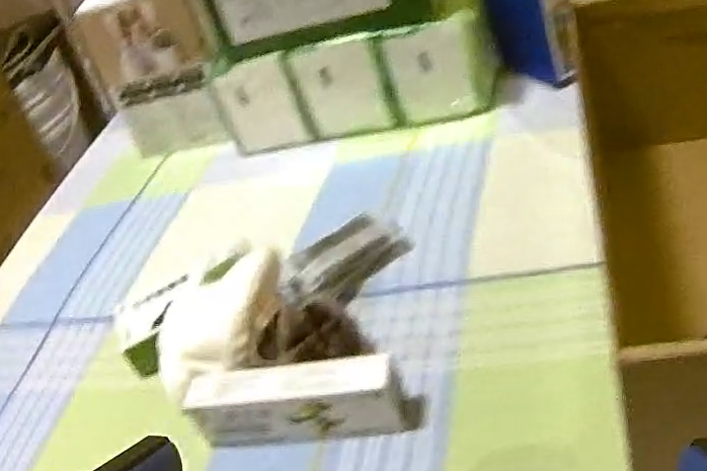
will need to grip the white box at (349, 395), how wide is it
1.7 inches
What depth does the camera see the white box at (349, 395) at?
15.8 inches
